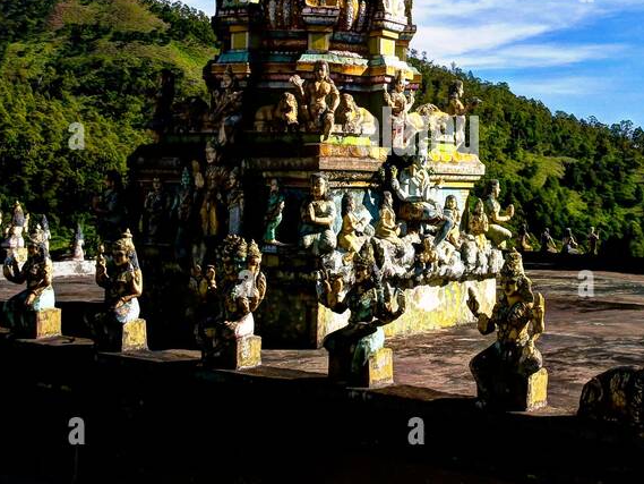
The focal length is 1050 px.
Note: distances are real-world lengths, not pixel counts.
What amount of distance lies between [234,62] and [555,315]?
514 cm

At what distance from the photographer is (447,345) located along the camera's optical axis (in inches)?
417

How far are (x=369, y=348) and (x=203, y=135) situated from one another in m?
5.29

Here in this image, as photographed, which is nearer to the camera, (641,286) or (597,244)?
(641,286)

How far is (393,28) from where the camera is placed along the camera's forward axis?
13.5 meters

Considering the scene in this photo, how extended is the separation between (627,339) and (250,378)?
4.38 metres

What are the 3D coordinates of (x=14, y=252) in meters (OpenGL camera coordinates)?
(-4.37, -0.13, -15.40)

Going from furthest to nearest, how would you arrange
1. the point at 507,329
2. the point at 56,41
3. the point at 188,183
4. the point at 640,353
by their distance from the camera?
the point at 56,41, the point at 188,183, the point at 640,353, the point at 507,329

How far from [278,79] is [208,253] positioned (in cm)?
289

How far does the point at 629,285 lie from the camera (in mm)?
17235

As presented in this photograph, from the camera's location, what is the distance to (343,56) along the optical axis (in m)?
13.3

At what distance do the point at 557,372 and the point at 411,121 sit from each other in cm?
463

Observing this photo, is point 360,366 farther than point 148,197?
No

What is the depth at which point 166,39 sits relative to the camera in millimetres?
64602

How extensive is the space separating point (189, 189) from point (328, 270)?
8.18 ft

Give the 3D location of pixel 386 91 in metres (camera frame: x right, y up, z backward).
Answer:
(0.82, 1.91, -13.20)

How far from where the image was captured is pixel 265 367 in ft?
29.9

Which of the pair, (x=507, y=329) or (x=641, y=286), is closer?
(x=507, y=329)

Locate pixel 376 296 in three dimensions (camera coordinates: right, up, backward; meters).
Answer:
(0.43, -0.42, -8.18)

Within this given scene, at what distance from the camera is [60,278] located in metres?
18.8

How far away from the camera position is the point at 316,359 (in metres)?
9.86

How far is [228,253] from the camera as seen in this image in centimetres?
925

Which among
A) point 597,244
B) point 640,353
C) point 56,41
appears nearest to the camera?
point 640,353
